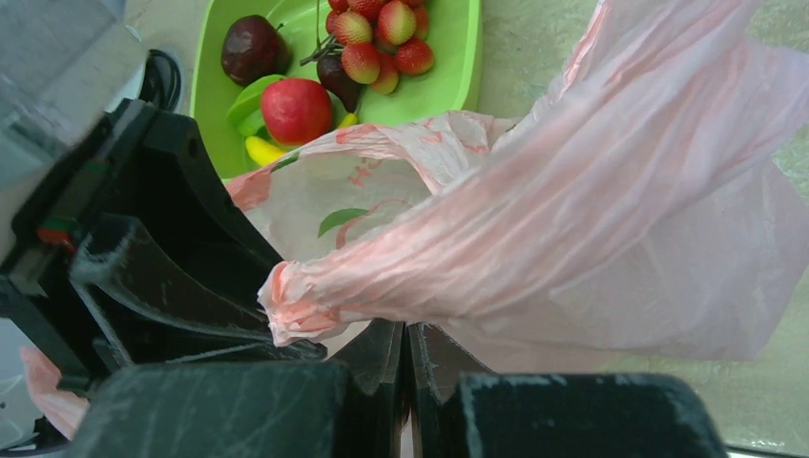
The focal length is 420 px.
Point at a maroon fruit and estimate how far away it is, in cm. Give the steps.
Location: (253, 48)
Opposite edges: (220, 59), (283, 38)
Size in pixels = √((283 - 220)² + (59 - 38)²) = 66 px
Real size ≈ 8.2 cm
Depth = focal length · real size / size in pixels = 420 · 8.2 / 66 = 52.2 cm
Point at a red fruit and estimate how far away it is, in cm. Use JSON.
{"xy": [298, 110], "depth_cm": 43.3}
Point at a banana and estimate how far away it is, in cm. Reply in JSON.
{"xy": [262, 150], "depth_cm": 49.4}
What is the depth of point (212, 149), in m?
0.49
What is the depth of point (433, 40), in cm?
43.2
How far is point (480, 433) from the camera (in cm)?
3.0
